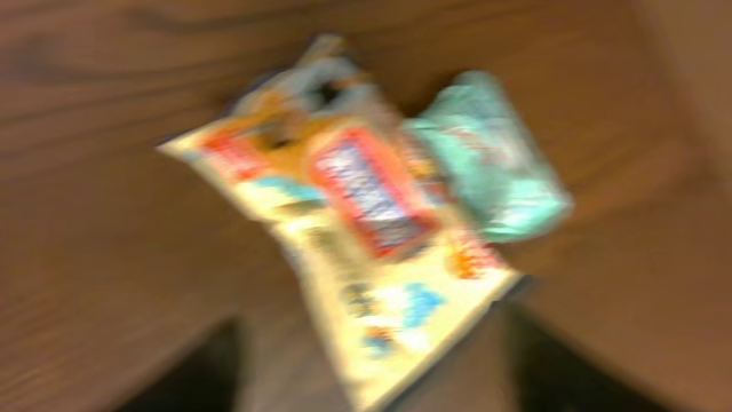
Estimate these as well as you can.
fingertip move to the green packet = 7.7cm right, then 0.9cm up, then 19.2cm forward.
